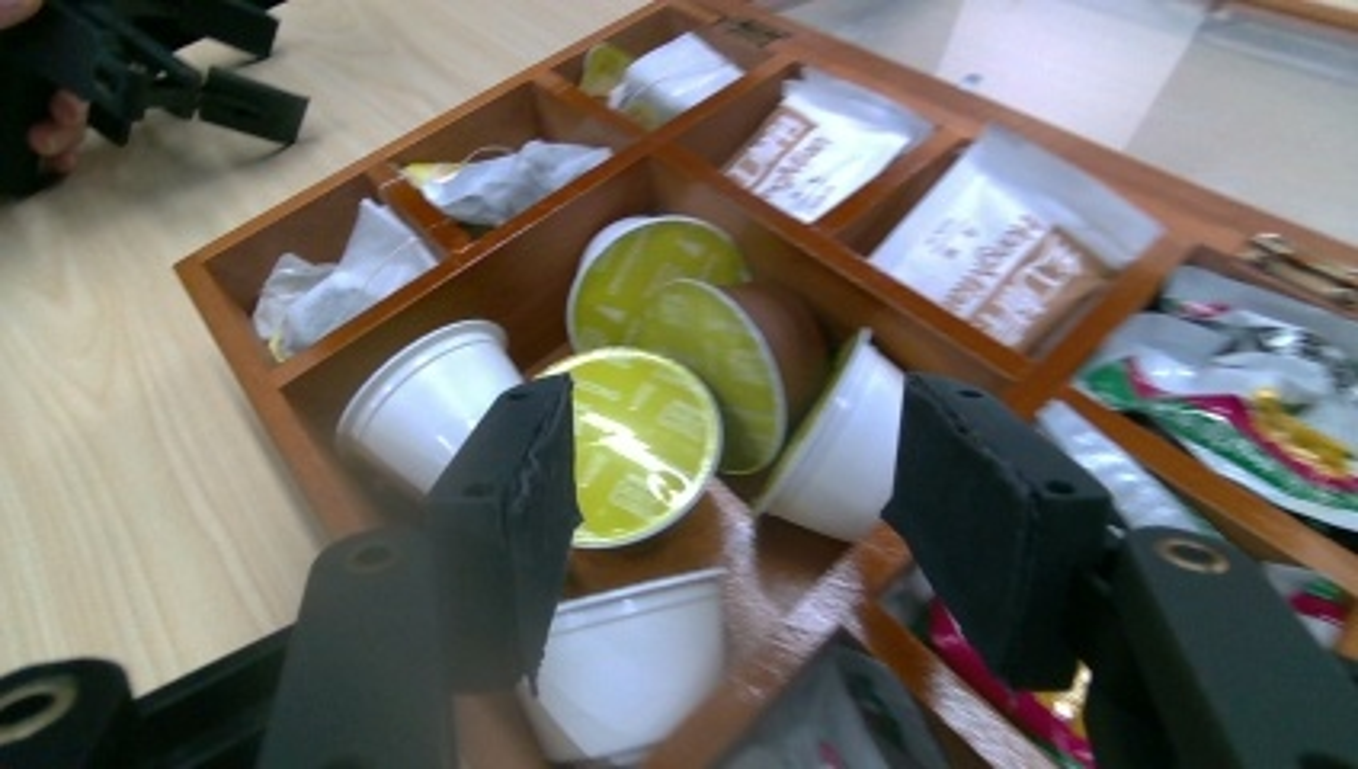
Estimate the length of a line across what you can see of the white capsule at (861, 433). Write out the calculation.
Physical size ≈ 4.1 cm
Opposite edges: (806, 528), (898, 370)
Apparent size = √((898 − 806)² + (528 − 370)²) = 183 px
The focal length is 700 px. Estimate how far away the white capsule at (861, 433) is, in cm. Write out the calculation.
Depth = focal length × physical size / apparent size = 700 × 4.1 / 183 = 15.7 cm
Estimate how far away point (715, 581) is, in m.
0.14
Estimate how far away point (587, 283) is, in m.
0.19
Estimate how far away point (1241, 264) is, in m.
0.16
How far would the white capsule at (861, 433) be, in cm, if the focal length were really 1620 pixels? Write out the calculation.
Depth = focal length × physical size / apparent size = 1620 × 4.1 / 183 = 36.3 cm
